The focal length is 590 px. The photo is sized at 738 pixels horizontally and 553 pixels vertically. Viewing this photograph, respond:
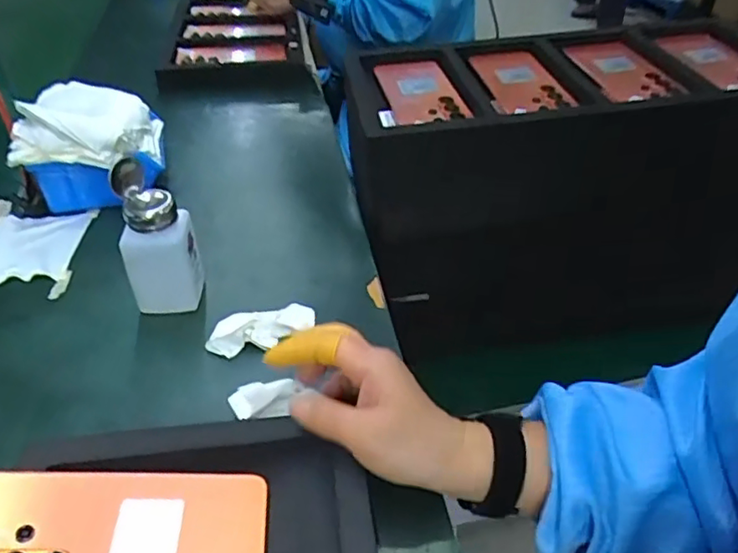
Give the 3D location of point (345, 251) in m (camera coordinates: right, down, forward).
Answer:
(-0.024, -0.026, 0.607)

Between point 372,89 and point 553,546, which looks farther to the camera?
point 372,89

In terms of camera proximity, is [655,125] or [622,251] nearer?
[655,125]

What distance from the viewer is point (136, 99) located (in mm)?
634

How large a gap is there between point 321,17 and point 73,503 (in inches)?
30.44

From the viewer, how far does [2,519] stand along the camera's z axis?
0.340m

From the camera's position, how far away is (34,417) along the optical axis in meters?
0.432

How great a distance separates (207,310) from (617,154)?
411mm

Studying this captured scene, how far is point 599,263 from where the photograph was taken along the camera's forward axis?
0.679 metres

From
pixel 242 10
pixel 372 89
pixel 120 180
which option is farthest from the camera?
pixel 242 10

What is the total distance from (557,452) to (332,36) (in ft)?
2.773

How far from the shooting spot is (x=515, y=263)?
0.670 m

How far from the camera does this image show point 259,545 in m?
0.351

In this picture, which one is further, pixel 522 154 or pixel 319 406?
pixel 522 154

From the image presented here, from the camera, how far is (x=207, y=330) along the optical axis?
0.519 m

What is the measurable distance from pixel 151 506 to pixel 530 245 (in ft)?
1.478

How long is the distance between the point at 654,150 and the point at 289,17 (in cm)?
69.6

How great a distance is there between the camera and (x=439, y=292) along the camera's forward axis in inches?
27.96

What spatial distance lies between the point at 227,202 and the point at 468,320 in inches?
13.04

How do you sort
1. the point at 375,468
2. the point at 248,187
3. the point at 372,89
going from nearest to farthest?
1. the point at 375,468
2. the point at 372,89
3. the point at 248,187

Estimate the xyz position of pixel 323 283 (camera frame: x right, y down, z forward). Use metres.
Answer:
(-0.044, 0.006, 0.571)

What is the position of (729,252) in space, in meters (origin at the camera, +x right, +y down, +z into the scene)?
(0.442, -0.030, 0.728)

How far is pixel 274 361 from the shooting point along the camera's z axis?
39.8 centimetres
